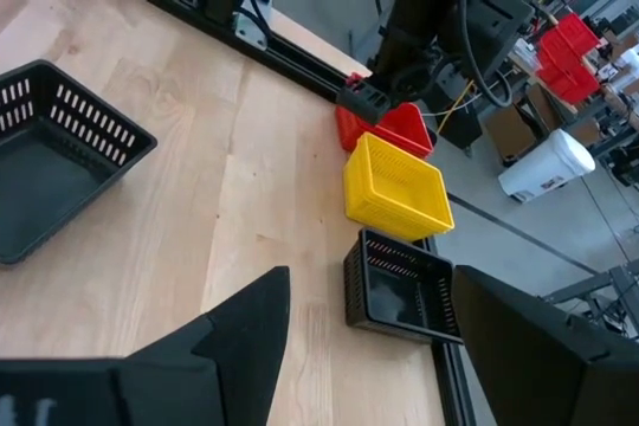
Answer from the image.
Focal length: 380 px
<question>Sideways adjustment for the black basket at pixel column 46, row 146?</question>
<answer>left: 10.3in</answer>
